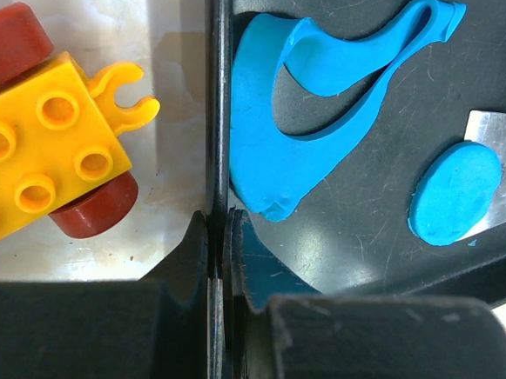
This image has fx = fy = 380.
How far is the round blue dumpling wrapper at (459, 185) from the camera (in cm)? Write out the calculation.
Physical size ≈ 6.1 cm
Opposite edges: (426, 241), (484, 145)
Size in pixels = √((484 - 426)² + (241 - 145)²) = 112 px
Depth = focal length · physical size / size in pixels = 380 · 6.1 / 112 = 20.7 cm
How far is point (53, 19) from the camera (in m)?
0.104
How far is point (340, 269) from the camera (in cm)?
20.3
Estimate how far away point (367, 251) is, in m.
0.205
